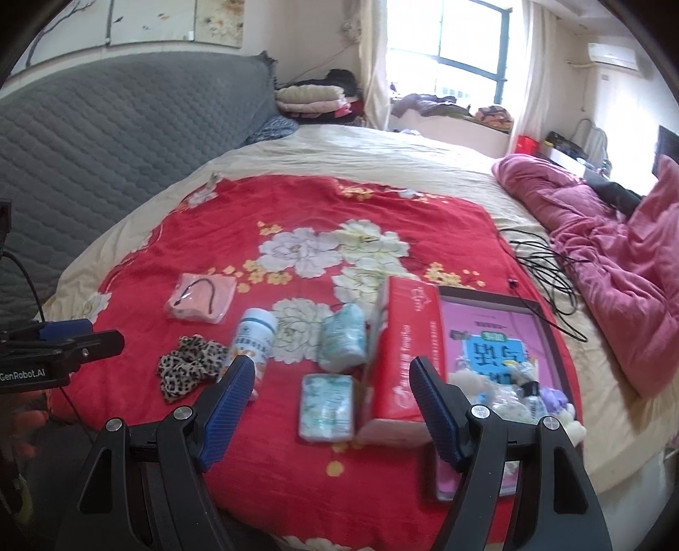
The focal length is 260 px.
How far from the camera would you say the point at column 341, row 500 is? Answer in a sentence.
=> The point at column 341, row 500 lies at roughly 19.5 cm from the camera.
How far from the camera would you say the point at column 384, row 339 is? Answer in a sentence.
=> The point at column 384, row 339 lies at roughly 25.1 cm from the camera.
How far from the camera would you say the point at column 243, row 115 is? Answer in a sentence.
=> The point at column 243, row 115 lies at roughly 117.3 cm from the camera.
